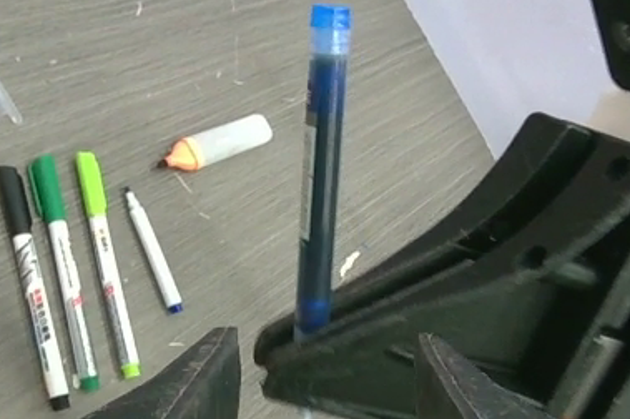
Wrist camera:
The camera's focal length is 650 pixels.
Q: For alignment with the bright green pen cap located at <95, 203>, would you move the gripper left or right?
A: left
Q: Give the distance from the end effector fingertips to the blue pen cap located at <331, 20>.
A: approximately 7.5 centimeters
